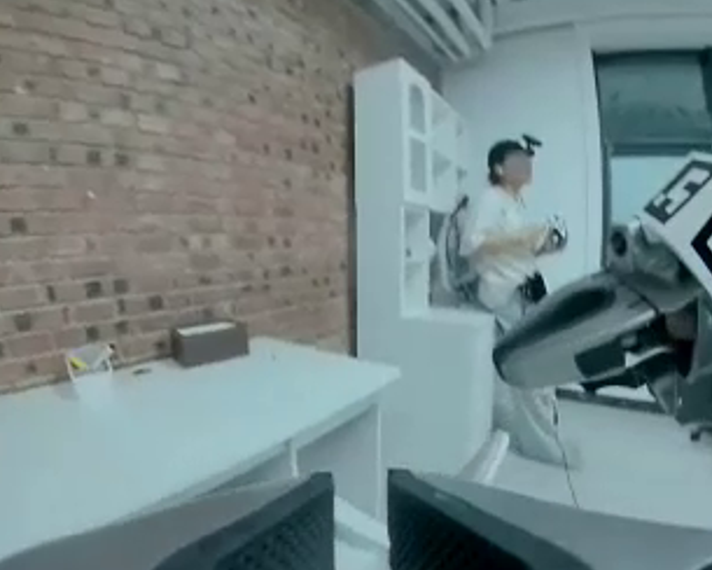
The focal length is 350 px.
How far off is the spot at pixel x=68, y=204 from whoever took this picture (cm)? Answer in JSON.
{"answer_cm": 73.8}
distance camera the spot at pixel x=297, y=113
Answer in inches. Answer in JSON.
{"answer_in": 53.9}
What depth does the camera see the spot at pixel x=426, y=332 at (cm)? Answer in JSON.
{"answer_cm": 146.0}
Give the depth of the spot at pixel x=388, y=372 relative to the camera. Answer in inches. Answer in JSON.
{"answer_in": 35.6}
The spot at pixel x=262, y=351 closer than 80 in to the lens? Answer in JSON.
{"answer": true}
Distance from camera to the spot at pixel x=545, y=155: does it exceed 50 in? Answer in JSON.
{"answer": true}
